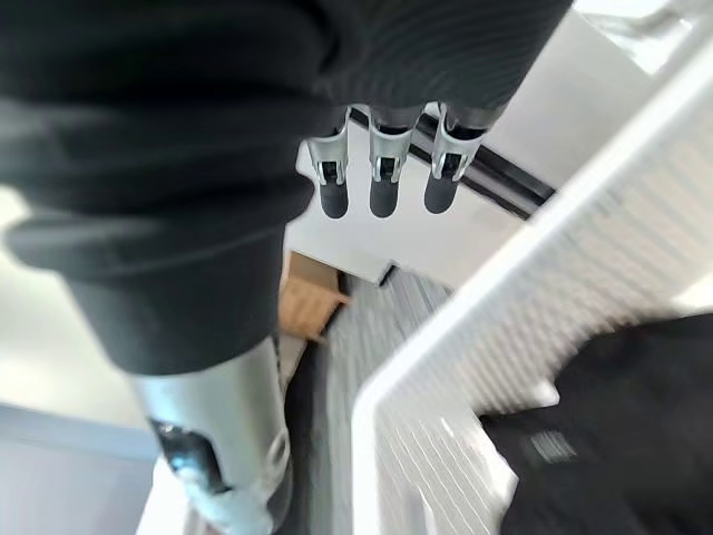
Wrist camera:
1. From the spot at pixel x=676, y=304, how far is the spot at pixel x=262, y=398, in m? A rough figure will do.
about 0.34m
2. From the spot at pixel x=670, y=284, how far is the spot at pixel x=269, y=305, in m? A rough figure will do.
about 0.33m
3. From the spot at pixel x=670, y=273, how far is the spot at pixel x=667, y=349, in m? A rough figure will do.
about 0.06m
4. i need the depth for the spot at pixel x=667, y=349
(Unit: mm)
about 237mm
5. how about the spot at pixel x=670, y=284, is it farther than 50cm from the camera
nope
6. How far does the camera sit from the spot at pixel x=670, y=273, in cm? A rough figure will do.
about 25cm
